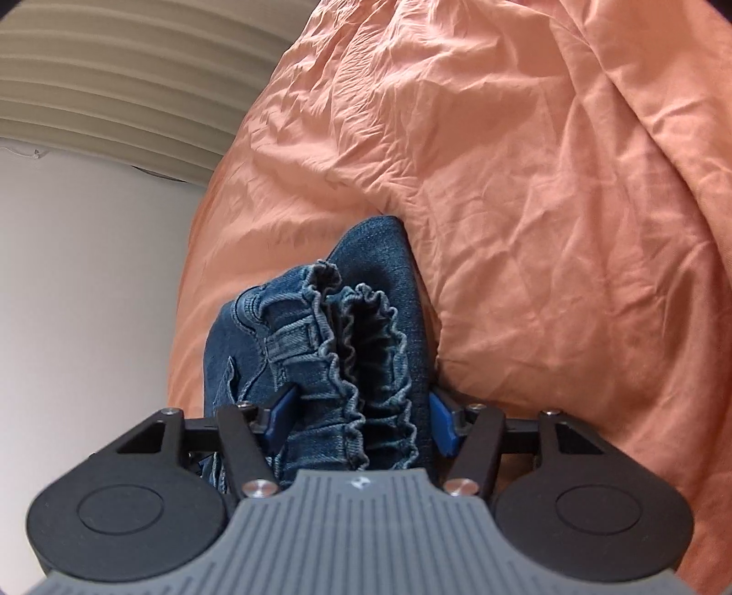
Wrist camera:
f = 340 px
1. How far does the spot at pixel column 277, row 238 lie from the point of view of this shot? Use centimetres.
~28.0 cm
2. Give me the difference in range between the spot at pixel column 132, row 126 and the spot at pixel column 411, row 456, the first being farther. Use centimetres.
~108.4 cm
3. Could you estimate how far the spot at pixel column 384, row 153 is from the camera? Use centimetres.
~17.9 cm
